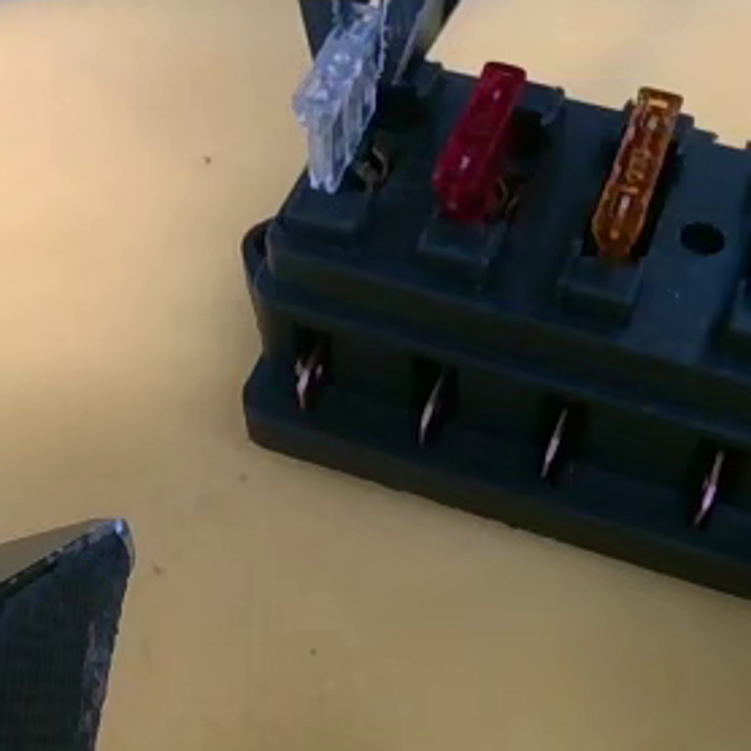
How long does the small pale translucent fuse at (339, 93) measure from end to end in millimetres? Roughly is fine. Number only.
19
